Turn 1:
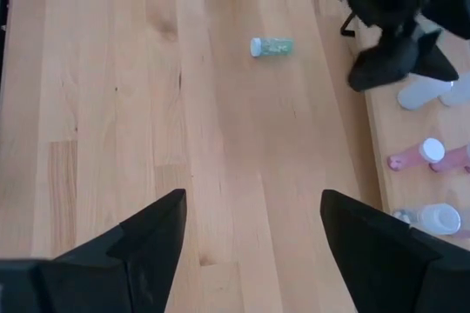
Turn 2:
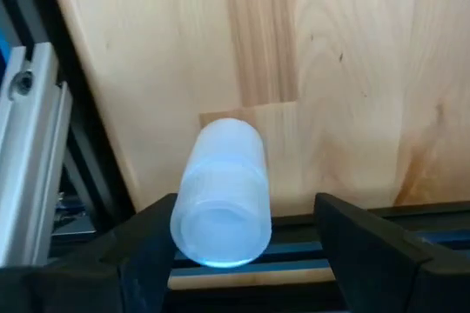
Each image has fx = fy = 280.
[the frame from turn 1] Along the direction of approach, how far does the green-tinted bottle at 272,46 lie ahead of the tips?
37.4 cm
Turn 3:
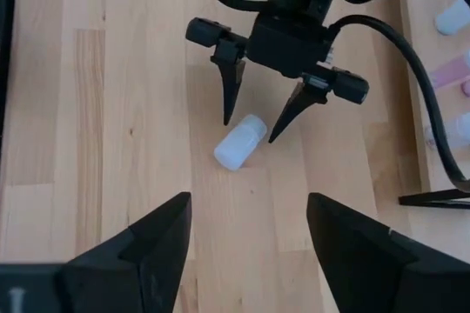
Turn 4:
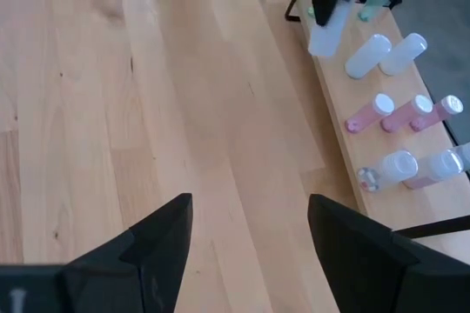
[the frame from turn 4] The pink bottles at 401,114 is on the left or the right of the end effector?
Right
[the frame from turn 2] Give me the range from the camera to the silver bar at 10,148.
10.6 cm
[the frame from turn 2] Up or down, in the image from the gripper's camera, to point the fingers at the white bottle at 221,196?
Up
